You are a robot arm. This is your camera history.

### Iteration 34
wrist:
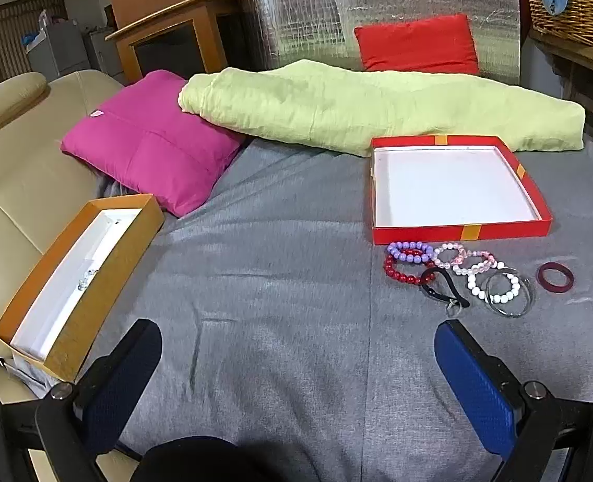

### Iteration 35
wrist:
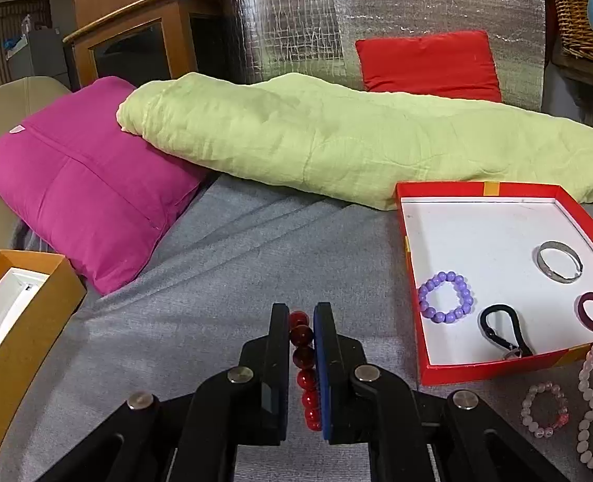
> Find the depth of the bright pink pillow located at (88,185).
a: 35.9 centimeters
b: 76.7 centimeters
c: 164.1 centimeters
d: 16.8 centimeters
a
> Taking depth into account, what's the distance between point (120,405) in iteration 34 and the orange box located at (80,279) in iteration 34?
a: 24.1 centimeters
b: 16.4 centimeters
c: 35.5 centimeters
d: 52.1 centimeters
d
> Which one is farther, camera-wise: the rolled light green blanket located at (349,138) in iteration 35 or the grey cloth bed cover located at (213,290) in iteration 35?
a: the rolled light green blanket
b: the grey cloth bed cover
a
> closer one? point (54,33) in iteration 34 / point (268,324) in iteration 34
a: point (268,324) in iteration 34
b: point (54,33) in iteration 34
a
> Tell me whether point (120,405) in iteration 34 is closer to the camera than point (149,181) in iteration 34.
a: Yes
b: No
a
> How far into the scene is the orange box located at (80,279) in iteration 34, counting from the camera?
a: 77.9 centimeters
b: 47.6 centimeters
b
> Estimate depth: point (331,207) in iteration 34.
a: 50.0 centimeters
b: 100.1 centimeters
a
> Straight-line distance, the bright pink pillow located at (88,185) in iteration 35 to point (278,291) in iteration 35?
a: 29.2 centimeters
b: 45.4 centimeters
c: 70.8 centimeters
a
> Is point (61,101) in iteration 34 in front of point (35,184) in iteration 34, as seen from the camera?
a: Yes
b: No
b
